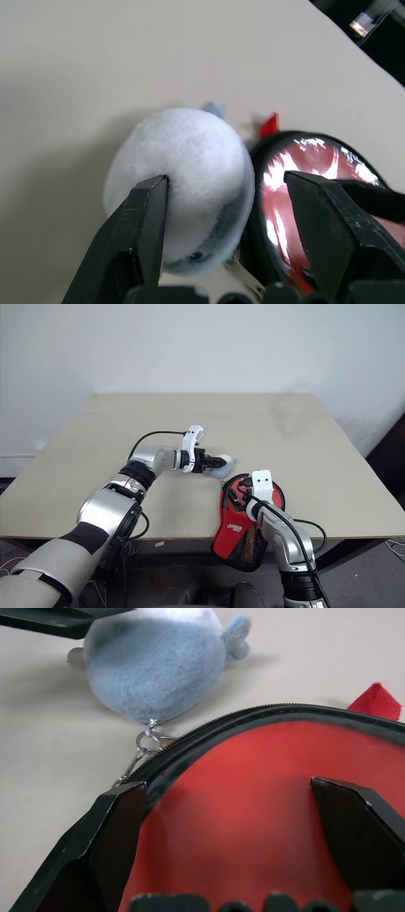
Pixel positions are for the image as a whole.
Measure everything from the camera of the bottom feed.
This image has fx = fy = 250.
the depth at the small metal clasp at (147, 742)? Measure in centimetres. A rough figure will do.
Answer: 15
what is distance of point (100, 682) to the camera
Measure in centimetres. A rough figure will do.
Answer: 14
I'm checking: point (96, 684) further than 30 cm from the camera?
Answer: No.
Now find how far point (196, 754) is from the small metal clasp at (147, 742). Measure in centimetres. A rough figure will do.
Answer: 5
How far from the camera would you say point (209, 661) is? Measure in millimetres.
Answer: 143
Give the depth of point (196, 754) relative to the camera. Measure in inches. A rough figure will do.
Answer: 4
